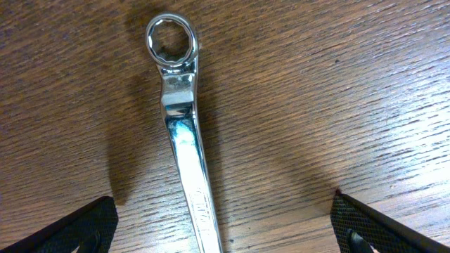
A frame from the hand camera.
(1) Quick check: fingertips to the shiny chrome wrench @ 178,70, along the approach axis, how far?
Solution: 0.005 metres
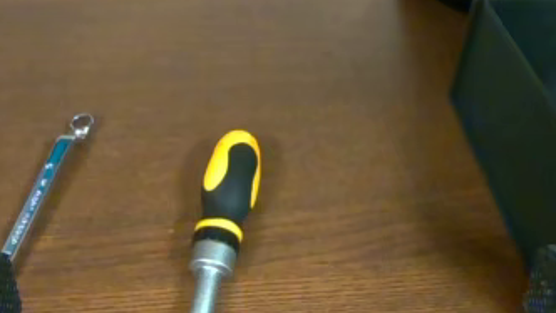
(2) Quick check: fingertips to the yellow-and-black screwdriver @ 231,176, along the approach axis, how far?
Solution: 0.165 metres
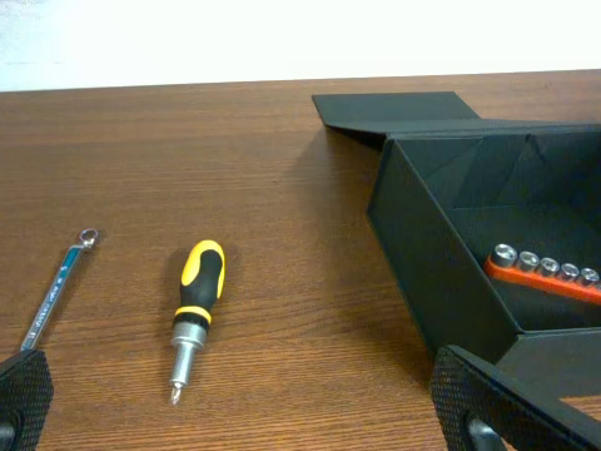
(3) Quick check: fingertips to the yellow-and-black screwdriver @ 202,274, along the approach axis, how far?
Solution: 0.167 metres
